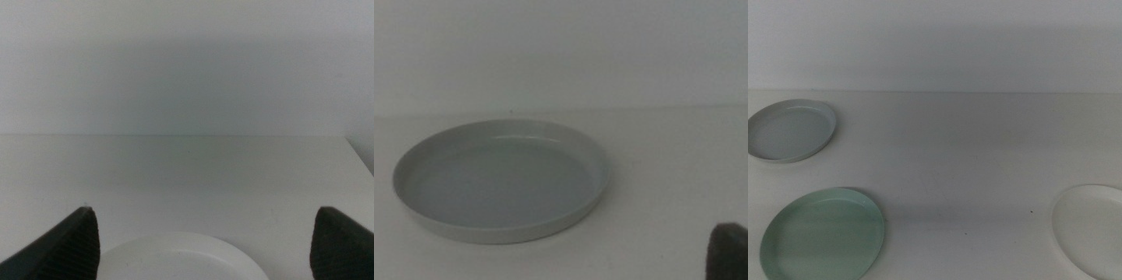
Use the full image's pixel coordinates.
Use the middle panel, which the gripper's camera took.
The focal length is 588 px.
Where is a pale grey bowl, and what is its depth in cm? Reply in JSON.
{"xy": [500, 179], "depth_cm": 52.7}
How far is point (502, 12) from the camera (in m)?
0.606
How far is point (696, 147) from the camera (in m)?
0.557
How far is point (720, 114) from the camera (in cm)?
61.8
